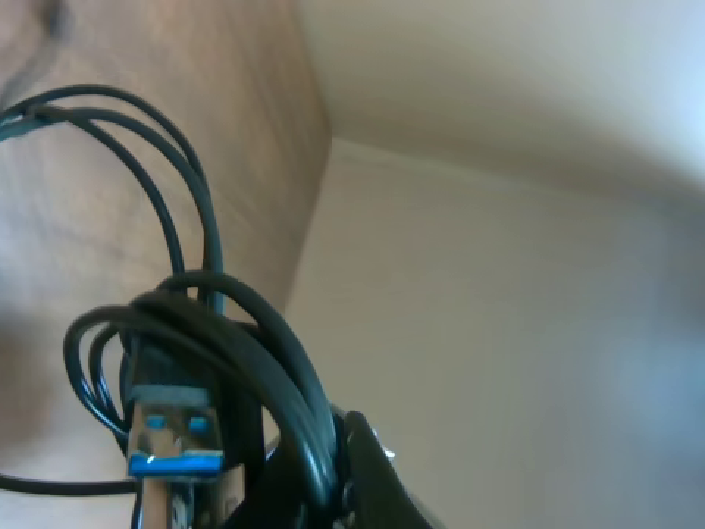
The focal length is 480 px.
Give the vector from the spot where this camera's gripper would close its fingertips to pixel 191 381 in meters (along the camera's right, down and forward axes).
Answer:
(-0.031, -0.008, 0.011)

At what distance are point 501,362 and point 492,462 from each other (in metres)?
0.172

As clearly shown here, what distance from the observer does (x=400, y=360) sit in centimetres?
86.5

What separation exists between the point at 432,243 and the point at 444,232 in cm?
2.9

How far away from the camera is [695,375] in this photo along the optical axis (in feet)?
2.684

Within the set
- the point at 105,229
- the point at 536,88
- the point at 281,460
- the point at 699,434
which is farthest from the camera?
the point at 699,434

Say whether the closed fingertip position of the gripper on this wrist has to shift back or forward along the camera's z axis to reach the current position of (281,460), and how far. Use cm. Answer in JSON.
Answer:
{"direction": "back", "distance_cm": 2.5}

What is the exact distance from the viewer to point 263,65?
0.514m

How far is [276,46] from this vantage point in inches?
21.17

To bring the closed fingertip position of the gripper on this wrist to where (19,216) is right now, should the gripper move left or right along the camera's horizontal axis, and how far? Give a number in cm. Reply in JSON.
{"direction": "left", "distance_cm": 17.5}

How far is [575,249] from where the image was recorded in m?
0.865

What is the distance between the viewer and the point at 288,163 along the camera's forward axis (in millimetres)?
689

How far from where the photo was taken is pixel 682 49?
0.496 meters

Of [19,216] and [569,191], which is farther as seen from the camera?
[569,191]

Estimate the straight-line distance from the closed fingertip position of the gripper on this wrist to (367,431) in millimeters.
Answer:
16

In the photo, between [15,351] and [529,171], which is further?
[529,171]

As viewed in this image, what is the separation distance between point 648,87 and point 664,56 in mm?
59

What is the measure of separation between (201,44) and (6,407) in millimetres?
299

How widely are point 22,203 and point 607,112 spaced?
664mm

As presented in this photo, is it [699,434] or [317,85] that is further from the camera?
[699,434]

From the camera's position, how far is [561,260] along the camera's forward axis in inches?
34.01

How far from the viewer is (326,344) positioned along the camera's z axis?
88.4cm

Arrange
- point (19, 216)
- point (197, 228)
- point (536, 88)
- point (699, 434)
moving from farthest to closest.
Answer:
point (699, 434) > point (536, 88) > point (197, 228) > point (19, 216)

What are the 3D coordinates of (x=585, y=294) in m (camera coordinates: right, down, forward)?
(0.409, 0.053, 0.852)

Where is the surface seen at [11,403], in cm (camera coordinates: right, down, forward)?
(-20.5, 8.3, 27.4)

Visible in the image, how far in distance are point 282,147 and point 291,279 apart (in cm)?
29.8

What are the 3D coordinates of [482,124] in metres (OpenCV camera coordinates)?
(0.201, -0.218, 0.748)
